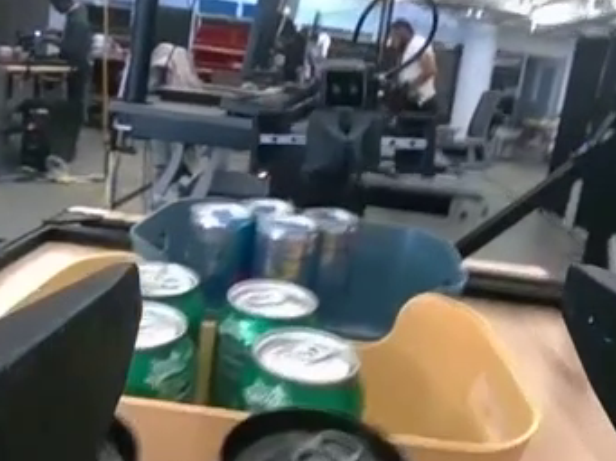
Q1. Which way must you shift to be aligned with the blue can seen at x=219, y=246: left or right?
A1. left

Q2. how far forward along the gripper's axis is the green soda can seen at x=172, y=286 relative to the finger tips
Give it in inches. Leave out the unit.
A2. 8.2

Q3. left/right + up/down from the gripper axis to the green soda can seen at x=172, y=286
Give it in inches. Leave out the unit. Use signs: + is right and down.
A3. [-3.5, 4.6]

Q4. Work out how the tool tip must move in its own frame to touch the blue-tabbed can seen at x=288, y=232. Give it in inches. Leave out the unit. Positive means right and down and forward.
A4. [-0.9, 5.6, 13.4]

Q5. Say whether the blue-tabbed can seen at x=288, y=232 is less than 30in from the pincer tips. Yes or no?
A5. yes

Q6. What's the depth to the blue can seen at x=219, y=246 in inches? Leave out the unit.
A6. 19.3

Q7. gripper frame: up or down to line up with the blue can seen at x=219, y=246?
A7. down

